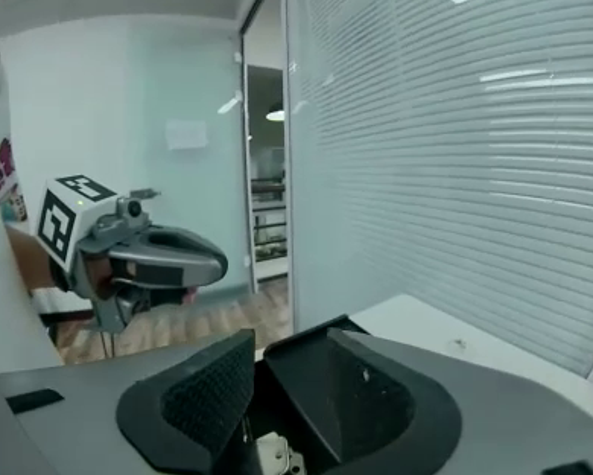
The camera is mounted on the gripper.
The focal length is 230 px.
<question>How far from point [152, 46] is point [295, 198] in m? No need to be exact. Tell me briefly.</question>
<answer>roughly 1.7 m</answer>
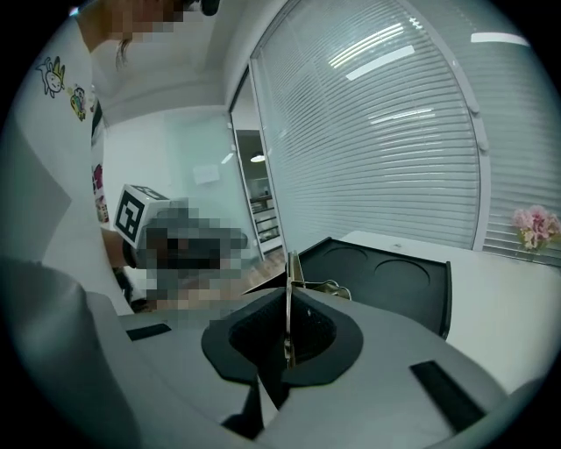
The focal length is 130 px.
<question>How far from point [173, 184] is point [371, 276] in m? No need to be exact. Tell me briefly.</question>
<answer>roughly 1.9 m</answer>
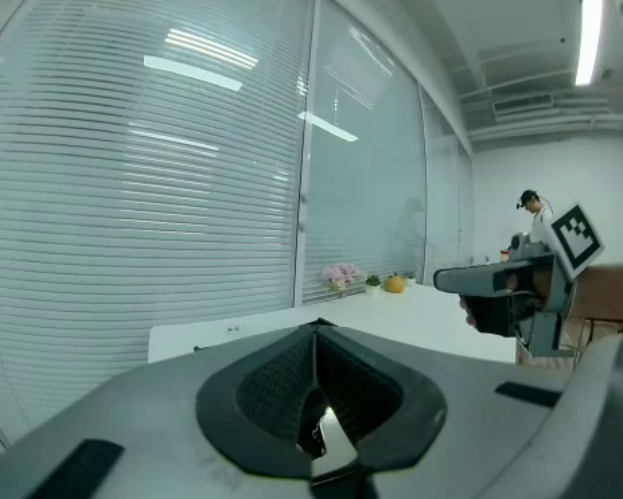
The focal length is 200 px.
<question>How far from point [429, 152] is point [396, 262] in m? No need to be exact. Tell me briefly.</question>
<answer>roughly 0.9 m</answer>
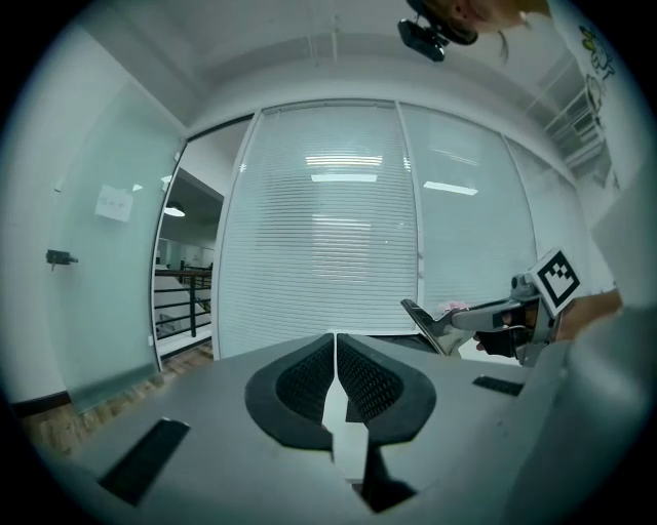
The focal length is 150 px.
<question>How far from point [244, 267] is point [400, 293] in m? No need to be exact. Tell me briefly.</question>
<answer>roughly 0.8 m</answer>
